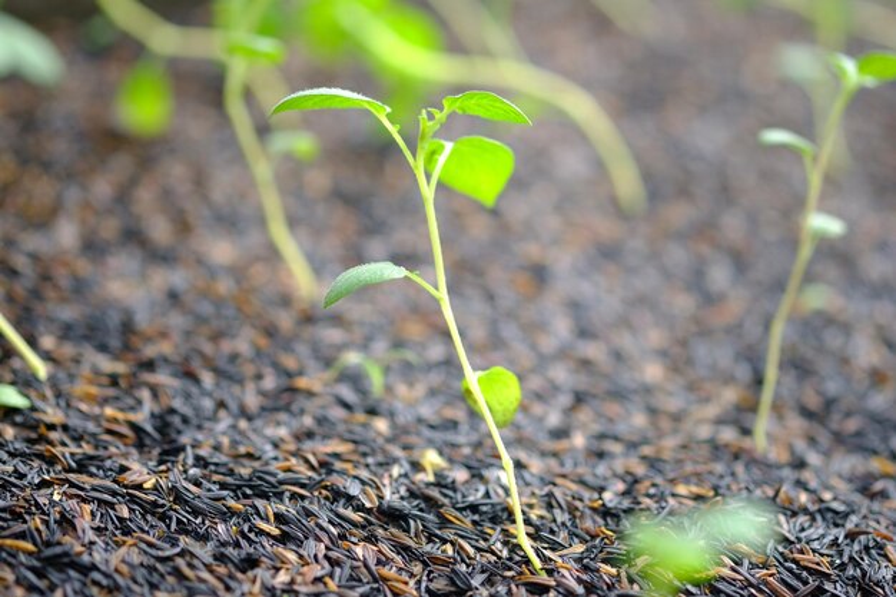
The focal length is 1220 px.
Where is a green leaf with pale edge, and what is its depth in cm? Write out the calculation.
Location: (329, 102)
Endpoints: (279, 100), (390, 108)
Size in the image = √((390 - 279)² + (108 - 100)²) = 111 px
Actual size ≈ 2.3 cm
Depth = focal length × actual size / size in the image = 1220 × 2.3 / 111 = 25.3 cm
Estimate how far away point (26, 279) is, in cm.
36.3
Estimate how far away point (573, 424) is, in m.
0.35
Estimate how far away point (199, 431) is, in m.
0.31
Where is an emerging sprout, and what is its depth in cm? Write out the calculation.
Location: (465, 178)
Endpoints: (384, 105), (534, 569)
Size in the image = √((534 - 384)² + (569 - 105)²) = 488 px
Actual size ≈ 11.0 cm
Depth = focal length × actual size / size in the image = 1220 × 11.0 / 488 = 27.5 cm
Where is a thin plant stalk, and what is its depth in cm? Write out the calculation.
Location: (454, 329)
Endpoints: (385, 119), (536, 570)
Size in the image = √((536 - 385)² + (570 - 119)²) = 476 px
Actual size ≈ 10.4 cm
Depth = focal length × actual size / size in the image = 1220 × 10.4 / 476 = 26.7 cm
